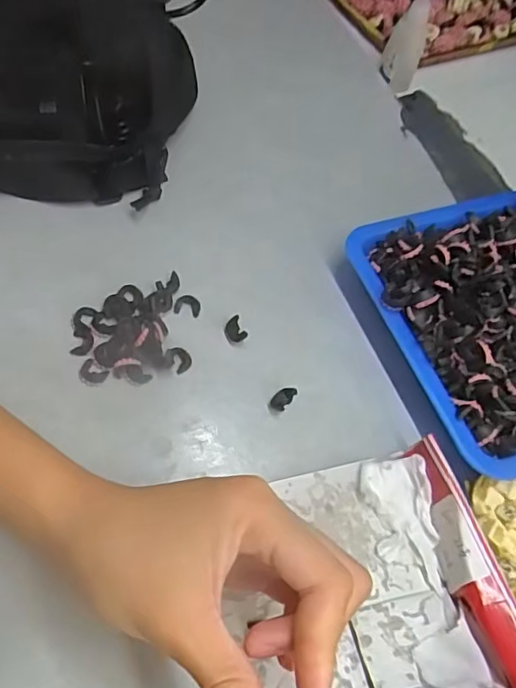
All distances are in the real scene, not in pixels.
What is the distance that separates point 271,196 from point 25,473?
279mm

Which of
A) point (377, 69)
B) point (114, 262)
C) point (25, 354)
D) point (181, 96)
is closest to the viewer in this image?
point (25, 354)

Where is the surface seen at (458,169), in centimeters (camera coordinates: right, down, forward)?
(15.0, -13.2, 44.7)

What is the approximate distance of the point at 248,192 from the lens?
1.359ft

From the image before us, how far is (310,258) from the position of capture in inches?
15.38

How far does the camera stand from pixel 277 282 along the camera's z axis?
1.216 feet

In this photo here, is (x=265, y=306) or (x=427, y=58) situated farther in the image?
(x=427, y=58)

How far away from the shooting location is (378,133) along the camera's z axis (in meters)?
0.459

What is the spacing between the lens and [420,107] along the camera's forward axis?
1.580 ft

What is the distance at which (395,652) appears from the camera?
0.844 ft

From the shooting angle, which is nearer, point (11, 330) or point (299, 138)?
point (11, 330)

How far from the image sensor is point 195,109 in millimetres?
430

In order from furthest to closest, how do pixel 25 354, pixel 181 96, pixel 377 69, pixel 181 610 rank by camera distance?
pixel 377 69 → pixel 181 96 → pixel 25 354 → pixel 181 610

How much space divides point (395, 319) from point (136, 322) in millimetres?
151

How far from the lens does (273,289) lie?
1.203 feet

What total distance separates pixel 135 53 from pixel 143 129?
4.6 centimetres

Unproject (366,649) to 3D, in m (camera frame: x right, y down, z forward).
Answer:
(0.050, 0.142, 0.256)

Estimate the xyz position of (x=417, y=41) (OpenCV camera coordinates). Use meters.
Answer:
(0.126, -0.244, 0.476)

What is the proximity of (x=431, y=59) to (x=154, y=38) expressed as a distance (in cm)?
27.1

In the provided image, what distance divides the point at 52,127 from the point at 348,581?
31.1 cm

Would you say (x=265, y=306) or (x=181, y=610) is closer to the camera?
(x=181, y=610)

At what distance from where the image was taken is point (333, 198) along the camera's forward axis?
42.6 centimetres

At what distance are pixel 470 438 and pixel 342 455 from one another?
66 mm
